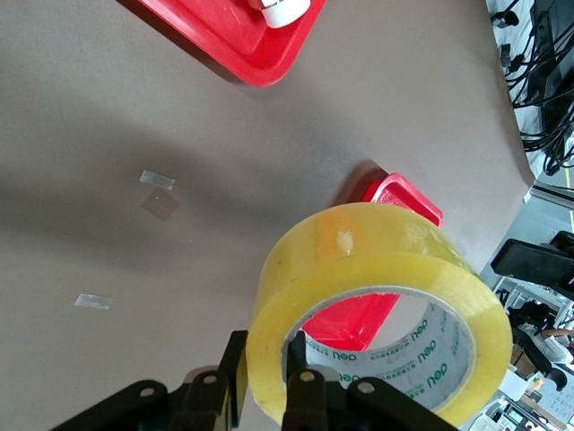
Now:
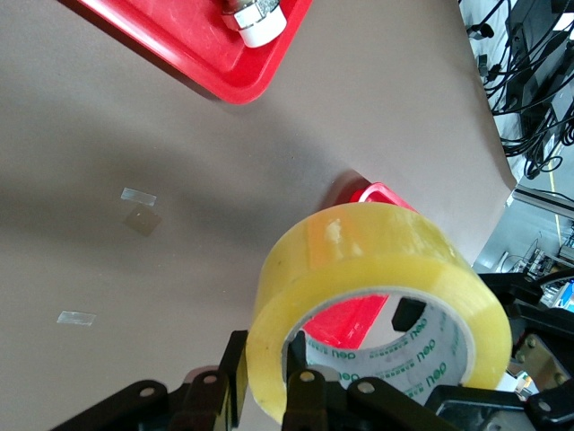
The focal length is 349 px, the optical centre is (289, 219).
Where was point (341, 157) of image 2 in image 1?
[359, 146]
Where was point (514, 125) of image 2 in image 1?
[534, 118]
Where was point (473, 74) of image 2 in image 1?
[495, 65]
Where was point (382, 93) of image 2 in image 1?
[402, 82]
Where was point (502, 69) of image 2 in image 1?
[525, 59]
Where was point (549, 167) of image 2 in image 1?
[569, 163]
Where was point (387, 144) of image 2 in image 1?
[406, 134]
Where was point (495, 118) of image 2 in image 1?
[515, 112]
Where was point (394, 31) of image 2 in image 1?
[416, 17]
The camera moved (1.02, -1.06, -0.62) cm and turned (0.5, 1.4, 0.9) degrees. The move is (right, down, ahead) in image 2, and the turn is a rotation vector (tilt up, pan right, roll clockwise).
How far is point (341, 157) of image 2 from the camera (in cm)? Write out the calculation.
In image 1: (359, 146)
Lens distortion: small
Without the rotation = (359, 146) rotated by (-0.5, -1.4, -0.9) degrees = (349, 148)
Disparity in y = 148 − 157 = -9 px, too small to triangulate
Depth ≈ 47.7 cm
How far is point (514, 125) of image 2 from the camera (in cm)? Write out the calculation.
In image 1: (534, 118)
Lens distortion: small
Without the rotation = (534, 118) rotated by (-0.5, -1.4, -0.9) degrees = (519, 119)
Disparity in y = 119 − 125 = -6 px, too small to triangulate
Depth ≈ 83.8 cm
